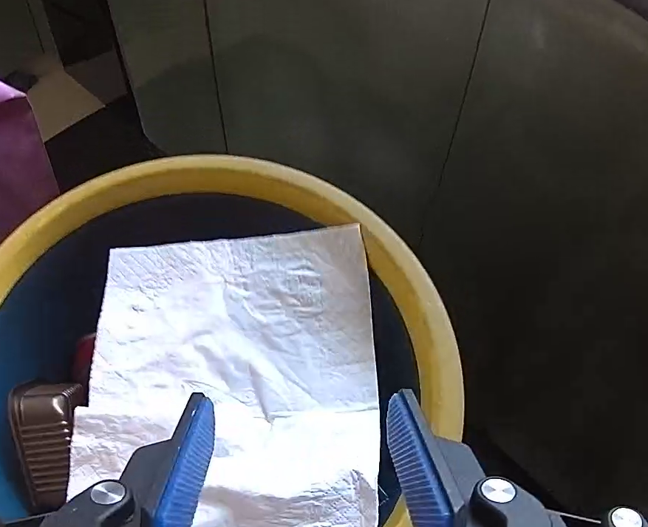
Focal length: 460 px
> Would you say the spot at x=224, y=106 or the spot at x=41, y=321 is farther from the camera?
The spot at x=224, y=106 is further.
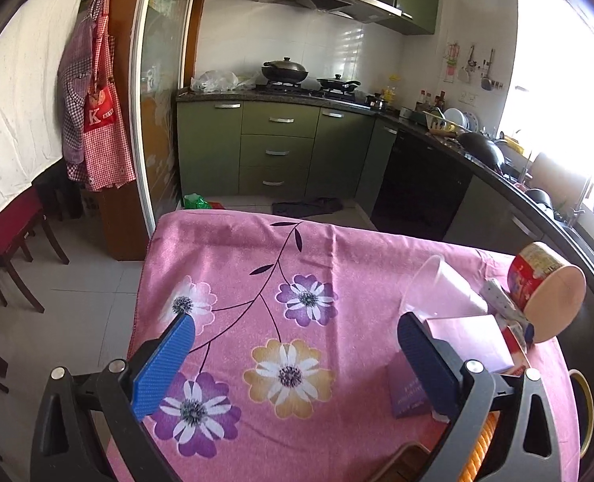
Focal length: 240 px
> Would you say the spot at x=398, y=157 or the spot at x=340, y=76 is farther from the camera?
The spot at x=340, y=76 is further.
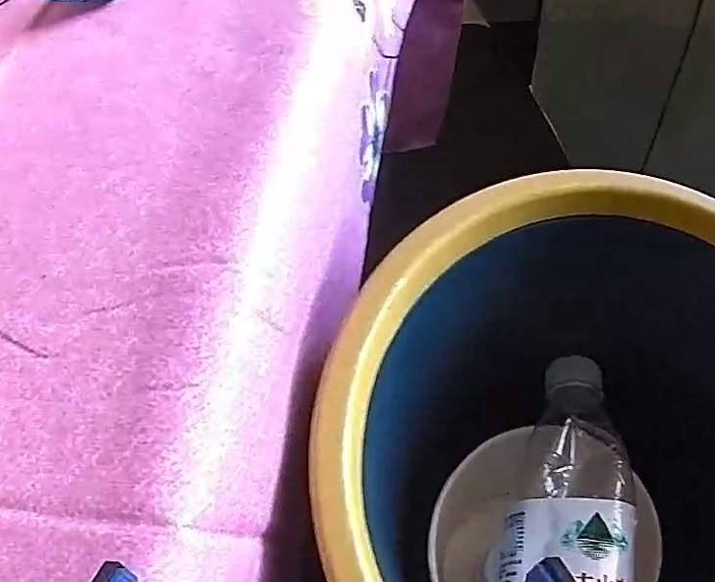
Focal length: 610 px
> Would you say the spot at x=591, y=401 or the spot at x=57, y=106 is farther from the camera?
The spot at x=591, y=401 is further.
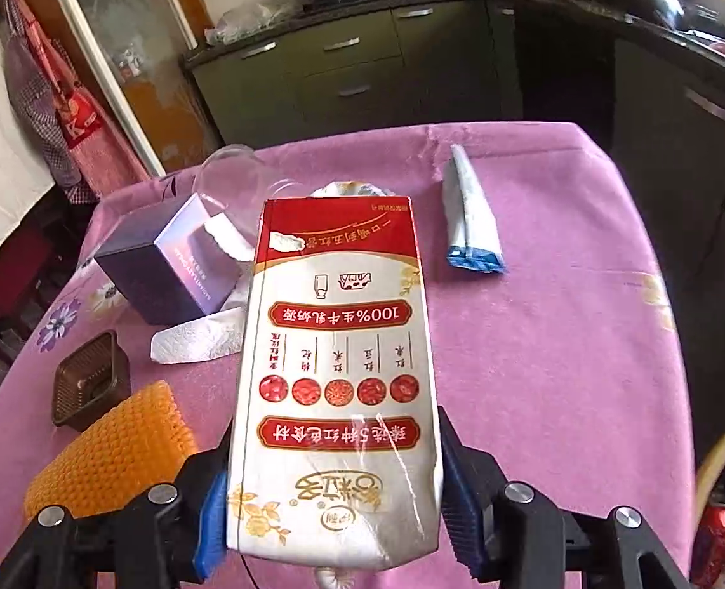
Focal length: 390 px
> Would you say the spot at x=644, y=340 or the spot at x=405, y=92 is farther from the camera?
The spot at x=405, y=92 is further.
